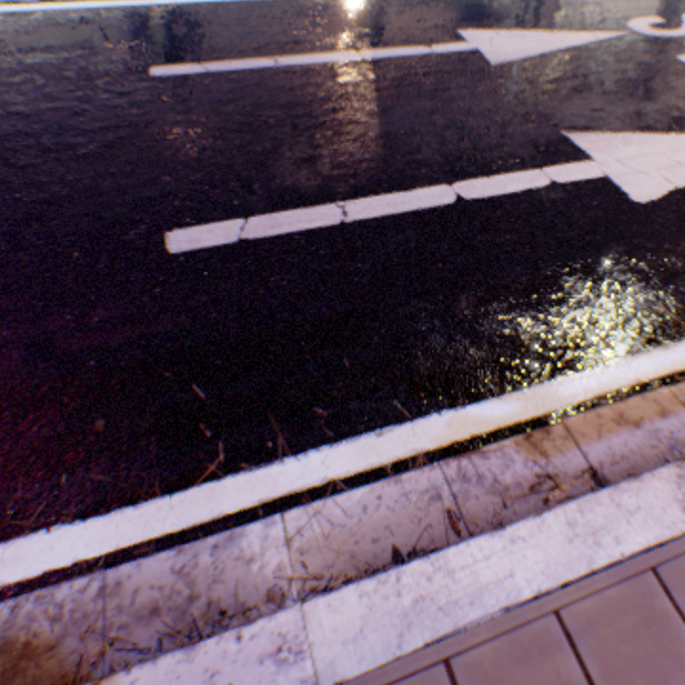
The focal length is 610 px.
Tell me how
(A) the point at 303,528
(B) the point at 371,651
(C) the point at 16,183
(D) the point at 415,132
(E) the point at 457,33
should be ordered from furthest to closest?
1. (E) the point at 457,33
2. (D) the point at 415,132
3. (C) the point at 16,183
4. (A) the point at 303,528
5. (B) the point at 371,651

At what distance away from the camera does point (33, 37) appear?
5.07 m

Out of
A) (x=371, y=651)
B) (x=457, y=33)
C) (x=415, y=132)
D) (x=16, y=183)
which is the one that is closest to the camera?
(x=371, y=651)

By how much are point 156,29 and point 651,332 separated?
4.75 metres

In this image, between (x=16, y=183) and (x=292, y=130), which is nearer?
(x=16, y=183)

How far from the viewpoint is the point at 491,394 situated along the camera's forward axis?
2594mm

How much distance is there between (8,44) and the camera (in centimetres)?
497

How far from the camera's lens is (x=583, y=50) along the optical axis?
498cm

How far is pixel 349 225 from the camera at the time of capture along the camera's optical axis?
3.37 metres

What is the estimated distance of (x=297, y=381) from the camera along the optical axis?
2693 millimetres

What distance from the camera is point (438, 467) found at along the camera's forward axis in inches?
93.9

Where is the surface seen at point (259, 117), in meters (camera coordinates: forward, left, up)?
(4.18, 0.57, 1.59)

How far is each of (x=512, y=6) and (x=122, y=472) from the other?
5.71m

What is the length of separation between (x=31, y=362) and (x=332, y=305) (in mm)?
1261

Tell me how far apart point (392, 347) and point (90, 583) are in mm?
1355

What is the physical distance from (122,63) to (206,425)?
3.49 m

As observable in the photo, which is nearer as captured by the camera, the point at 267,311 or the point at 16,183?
the point at 267,311

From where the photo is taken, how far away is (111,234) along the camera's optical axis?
3.37 meters

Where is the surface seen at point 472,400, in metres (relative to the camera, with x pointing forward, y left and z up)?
(2.58, -0.56, -0.23)

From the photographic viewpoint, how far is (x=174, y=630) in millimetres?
2098

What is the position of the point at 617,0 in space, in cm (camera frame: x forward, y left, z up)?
(589, -305, 380)

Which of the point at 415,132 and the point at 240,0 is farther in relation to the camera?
the point at 240,0

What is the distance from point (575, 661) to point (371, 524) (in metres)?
0.77
